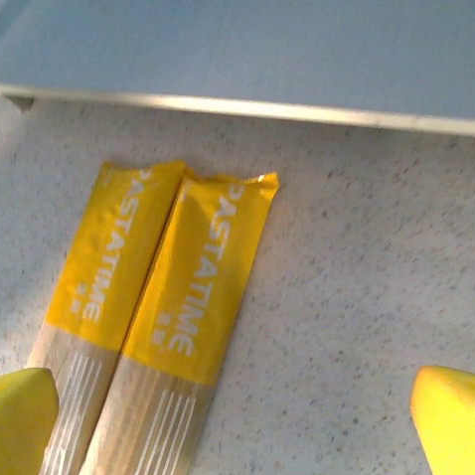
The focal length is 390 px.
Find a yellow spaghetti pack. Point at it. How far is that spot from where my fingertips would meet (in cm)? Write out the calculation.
Where the fingertips would meet: at (232, 387), depth ~ 9.3 cm
Yellow spaghetti pack: at (173, 352), depth ~ 26.5 cm
Forward = object depth - fingertip depth = 26.5 - 9.3 = 17.2 cm
Right of the fingertips ~ -3.8 cm
Down from the fingertips ~ 4.0 cm
Total distance = sqrt(forward**2 + right**2 + down**2) = sqrt(17.2**2 + (-3.8)**2 + 4.0**2) = 18.1 cm
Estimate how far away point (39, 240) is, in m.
0.362
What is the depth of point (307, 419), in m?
0.262
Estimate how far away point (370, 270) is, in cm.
27.3
